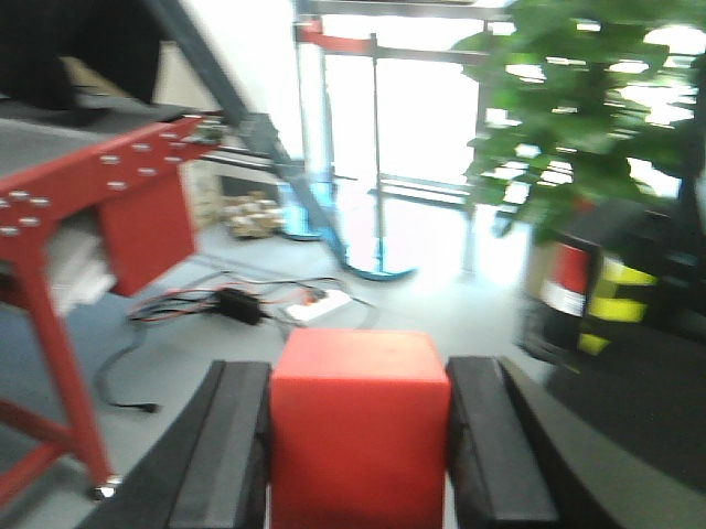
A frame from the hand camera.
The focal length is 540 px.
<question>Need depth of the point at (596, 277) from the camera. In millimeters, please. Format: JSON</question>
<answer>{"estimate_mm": 888}</answer>
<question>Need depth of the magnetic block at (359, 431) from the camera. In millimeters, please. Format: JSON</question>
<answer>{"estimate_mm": 93}</answer>
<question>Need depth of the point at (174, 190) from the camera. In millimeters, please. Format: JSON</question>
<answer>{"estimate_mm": 1250}</answer>
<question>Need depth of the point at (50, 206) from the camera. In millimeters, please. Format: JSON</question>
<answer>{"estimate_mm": 916}</answer>
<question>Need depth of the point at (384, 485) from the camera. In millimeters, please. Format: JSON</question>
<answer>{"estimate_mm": 93}</answer>
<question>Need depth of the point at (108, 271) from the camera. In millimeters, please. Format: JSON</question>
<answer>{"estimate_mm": 1188}</answer>
